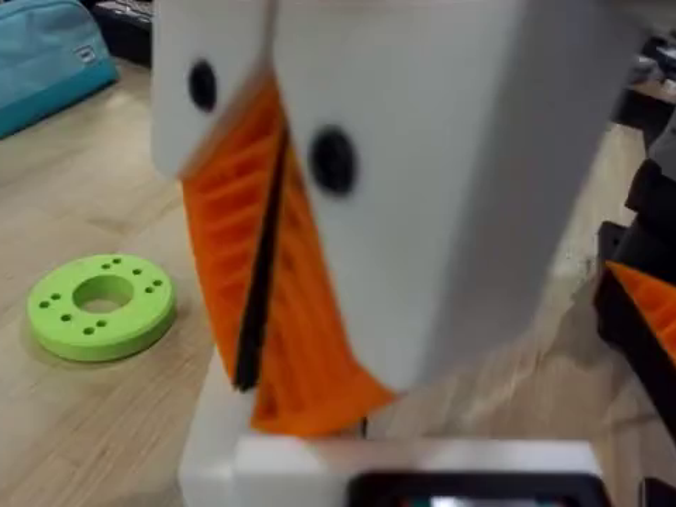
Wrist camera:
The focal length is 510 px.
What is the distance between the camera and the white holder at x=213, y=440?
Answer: 12.2 centimetres
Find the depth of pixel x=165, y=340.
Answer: 35.1 centimetres
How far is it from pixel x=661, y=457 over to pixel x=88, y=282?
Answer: 40.7 centimetres
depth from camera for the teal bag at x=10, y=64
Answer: 52.2 centimetres
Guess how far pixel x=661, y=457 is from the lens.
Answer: 33.5 centimetres
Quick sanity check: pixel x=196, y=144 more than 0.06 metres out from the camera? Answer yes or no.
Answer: Yes
